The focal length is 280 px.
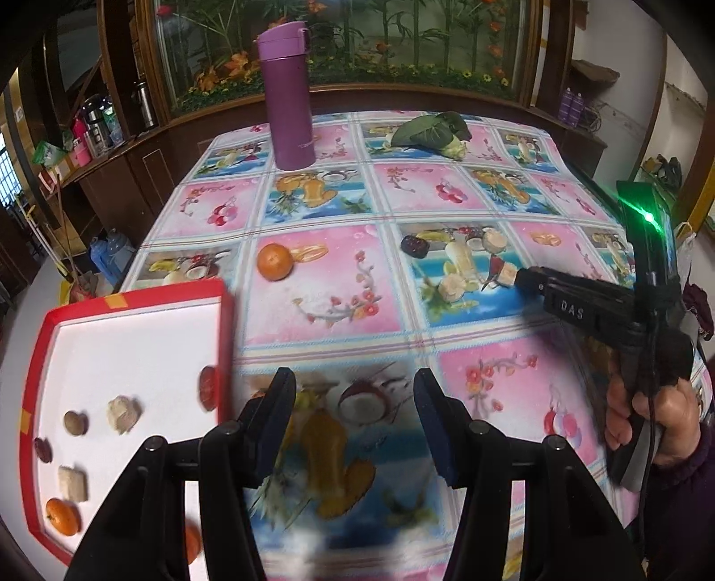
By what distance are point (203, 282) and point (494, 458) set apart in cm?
21.6

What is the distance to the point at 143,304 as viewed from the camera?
195 millimetres

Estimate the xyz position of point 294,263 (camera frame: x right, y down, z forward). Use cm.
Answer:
(-5.6, -3.7, 25.0)

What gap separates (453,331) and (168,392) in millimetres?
224

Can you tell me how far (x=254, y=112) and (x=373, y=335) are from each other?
3.992ft

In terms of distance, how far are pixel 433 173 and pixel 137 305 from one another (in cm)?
39.7

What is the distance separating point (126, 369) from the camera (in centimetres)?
16.8

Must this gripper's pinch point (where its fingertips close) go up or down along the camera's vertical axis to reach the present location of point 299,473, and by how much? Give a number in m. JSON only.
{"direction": "down", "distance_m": 0.071}

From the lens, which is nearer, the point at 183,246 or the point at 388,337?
the point at 388,337

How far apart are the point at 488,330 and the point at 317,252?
0.17 m

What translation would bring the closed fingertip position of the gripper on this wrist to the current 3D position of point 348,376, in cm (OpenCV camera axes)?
(-0.4, 1.6, 5.4)

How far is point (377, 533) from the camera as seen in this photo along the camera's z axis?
0.12 metres

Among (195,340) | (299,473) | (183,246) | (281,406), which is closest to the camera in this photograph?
(281,406)

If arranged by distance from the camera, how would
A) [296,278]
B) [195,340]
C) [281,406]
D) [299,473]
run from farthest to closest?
[296,278], [195,340], [299,473], [281,406]

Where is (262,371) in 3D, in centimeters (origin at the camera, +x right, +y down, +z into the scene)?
(-6.7, 5.0, 18.7)

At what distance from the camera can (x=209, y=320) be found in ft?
0.67

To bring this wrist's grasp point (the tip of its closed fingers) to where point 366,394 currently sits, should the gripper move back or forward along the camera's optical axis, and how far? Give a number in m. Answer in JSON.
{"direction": "forward", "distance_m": 0.046}

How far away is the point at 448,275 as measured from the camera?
0.781 feet

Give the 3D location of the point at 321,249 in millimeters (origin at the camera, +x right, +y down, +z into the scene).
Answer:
(-31, -51, 259)

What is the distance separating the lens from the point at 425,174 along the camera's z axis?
351 mm

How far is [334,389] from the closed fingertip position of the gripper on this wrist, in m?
0.06

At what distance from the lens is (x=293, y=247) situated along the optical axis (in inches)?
10.31

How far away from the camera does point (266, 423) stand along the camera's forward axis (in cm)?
8.1

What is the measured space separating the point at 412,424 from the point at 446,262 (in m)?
0.15

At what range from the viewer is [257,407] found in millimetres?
88

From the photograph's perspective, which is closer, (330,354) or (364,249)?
(330,354)

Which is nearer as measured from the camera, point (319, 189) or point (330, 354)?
point (330, 354)
